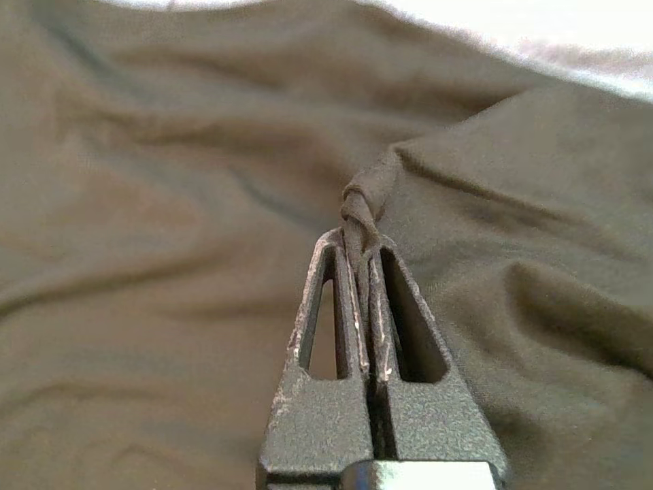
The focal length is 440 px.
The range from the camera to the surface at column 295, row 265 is 176 mm.
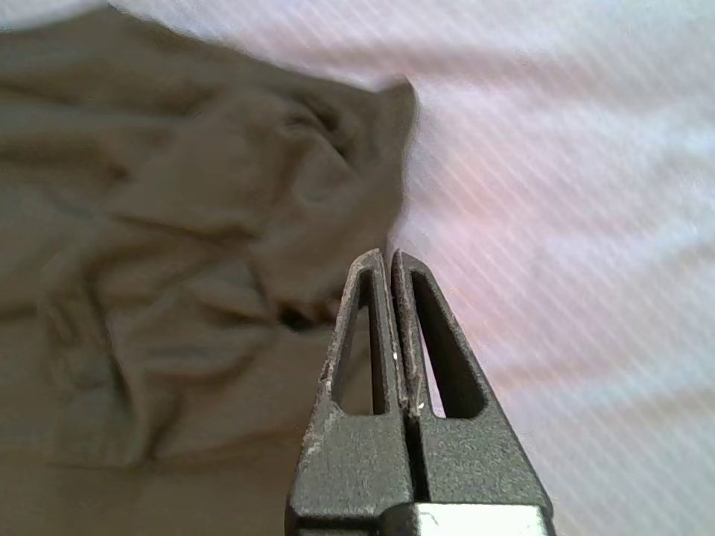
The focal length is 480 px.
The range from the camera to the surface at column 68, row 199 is 225 mm.
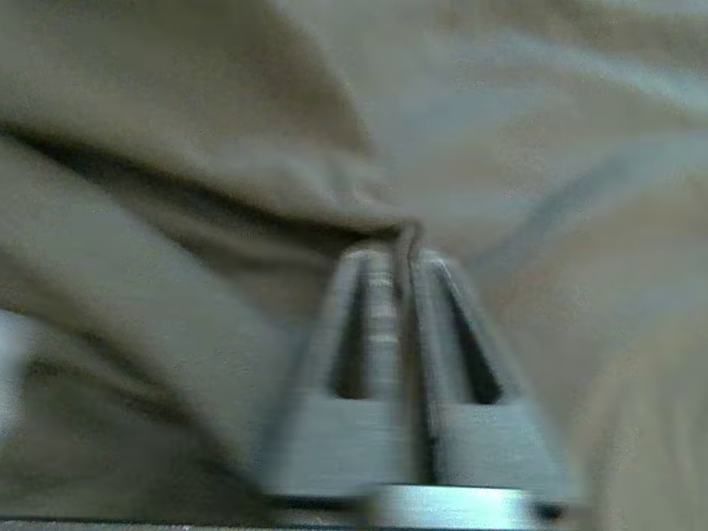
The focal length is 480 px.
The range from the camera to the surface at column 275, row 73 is 130 mm.
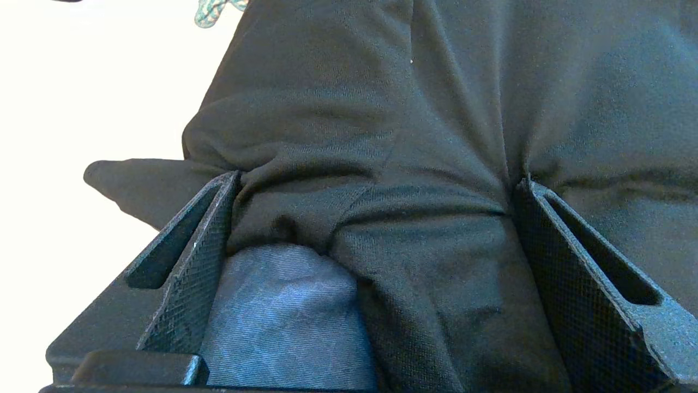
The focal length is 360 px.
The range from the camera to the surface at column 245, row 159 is 100 mm.
